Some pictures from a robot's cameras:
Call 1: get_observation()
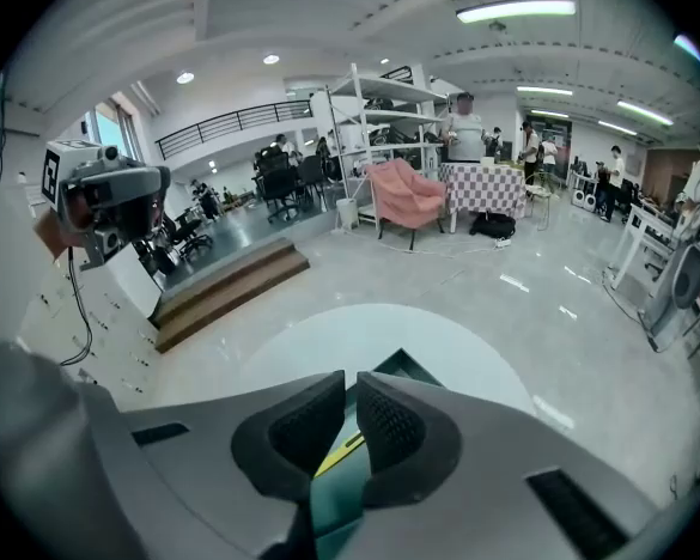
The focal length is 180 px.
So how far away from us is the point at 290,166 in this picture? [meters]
2.71
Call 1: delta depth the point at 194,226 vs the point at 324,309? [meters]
1.04
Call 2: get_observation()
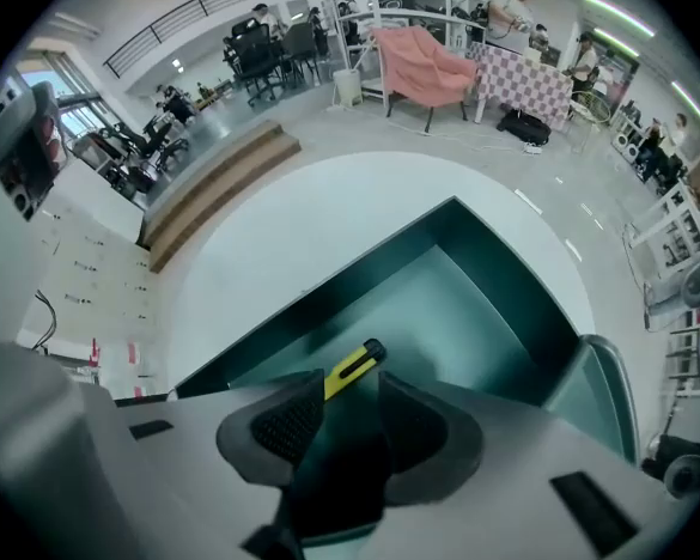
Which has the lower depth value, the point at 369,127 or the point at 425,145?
point at 425,145
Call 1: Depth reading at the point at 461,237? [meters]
2.01
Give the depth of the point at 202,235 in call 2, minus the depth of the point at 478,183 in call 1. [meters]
-0.30
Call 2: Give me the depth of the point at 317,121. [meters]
1.66
